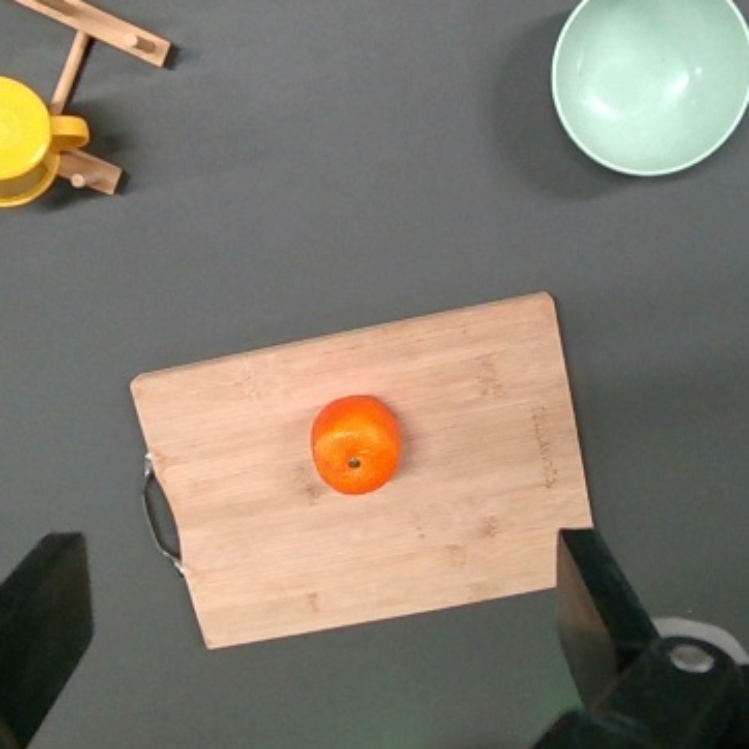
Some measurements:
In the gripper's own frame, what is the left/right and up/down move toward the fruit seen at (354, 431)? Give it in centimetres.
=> left by 0.6 cm, down by 8.0 cm
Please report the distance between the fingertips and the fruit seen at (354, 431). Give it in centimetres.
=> 40.4 cm
